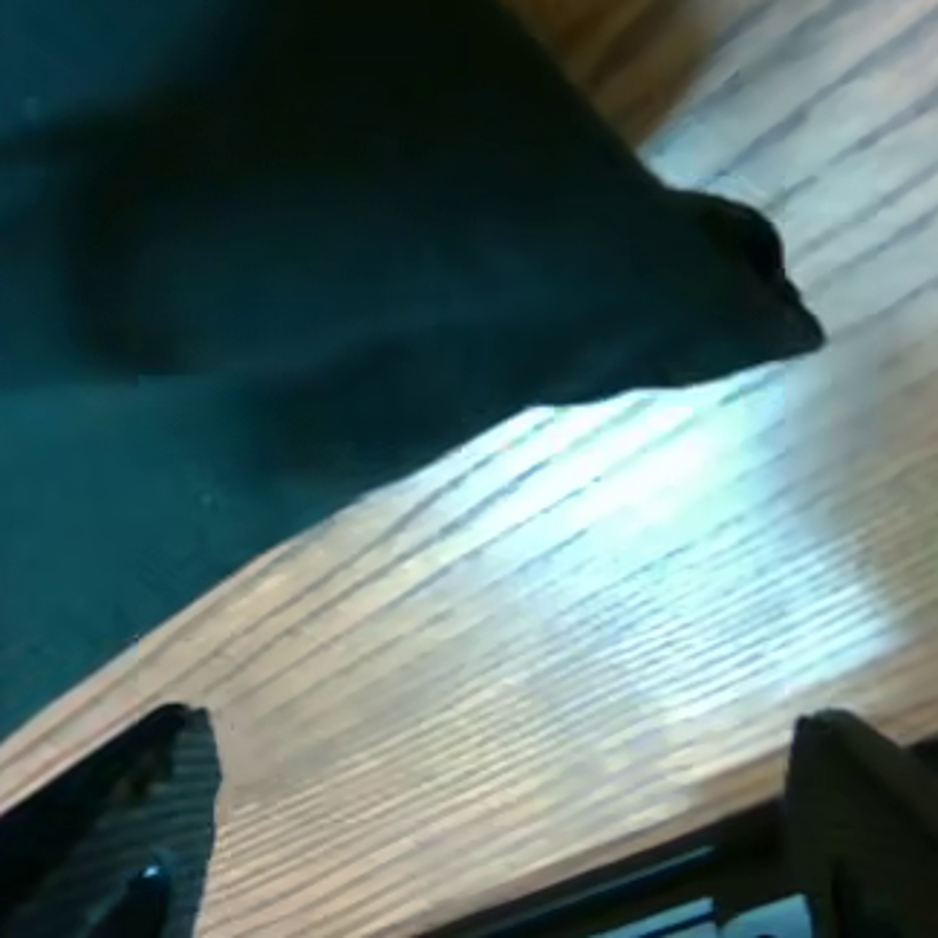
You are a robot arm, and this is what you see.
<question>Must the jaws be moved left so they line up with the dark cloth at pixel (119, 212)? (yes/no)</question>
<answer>yes</answer>
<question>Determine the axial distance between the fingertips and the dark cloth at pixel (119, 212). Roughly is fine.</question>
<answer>8 cm.</answer>
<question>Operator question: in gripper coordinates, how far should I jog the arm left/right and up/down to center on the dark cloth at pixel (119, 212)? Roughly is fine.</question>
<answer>6 cm left, 4 cm up.</answer>
